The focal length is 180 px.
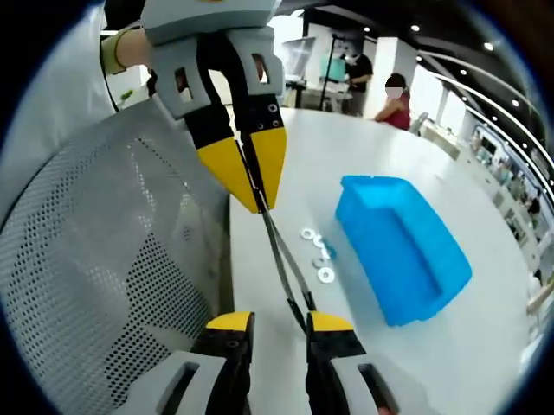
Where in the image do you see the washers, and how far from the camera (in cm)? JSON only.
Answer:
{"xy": [323, 255], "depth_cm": 18.2}

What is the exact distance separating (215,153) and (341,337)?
0.106 m

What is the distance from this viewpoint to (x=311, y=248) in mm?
187

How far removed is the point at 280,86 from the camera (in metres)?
0.085

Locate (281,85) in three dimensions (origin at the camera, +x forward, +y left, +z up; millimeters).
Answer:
(84, -2, 79)

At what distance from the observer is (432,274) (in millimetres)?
162

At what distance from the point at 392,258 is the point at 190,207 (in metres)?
0.237

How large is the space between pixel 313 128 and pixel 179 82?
0.459 m

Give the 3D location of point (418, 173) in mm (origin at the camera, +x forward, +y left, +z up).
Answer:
(366, -365, 129)

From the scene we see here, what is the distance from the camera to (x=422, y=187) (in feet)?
1.044

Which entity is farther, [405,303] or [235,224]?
[235,224]

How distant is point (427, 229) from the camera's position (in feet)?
0.593

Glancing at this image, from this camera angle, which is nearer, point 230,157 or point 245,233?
point 230,157

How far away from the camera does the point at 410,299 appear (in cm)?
14.5

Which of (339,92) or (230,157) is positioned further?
(339,92)

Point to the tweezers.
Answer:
(279,254)

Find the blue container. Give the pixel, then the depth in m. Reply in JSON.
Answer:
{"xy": [402, 246], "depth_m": 0.194}

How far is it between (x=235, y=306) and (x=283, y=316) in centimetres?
4.0

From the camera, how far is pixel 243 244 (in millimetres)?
184

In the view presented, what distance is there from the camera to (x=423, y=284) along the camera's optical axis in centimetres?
15.7

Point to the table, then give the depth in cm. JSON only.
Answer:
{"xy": [294, 147], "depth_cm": 35.3}
